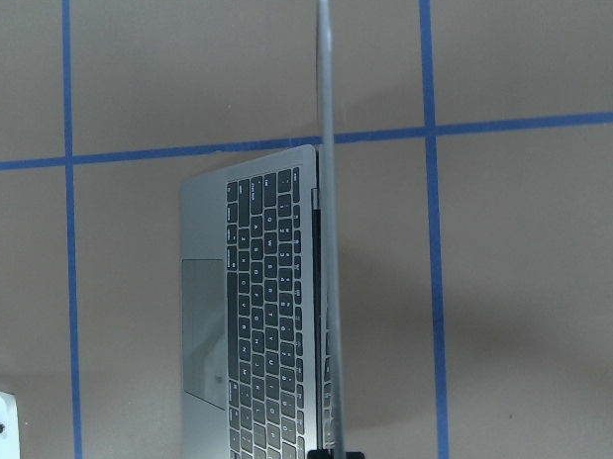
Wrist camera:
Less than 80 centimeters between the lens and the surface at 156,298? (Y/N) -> Y
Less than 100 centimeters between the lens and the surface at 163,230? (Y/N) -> Y
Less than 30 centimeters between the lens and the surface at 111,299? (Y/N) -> N
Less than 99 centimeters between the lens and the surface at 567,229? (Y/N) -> Y
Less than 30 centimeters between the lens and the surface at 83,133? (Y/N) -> N
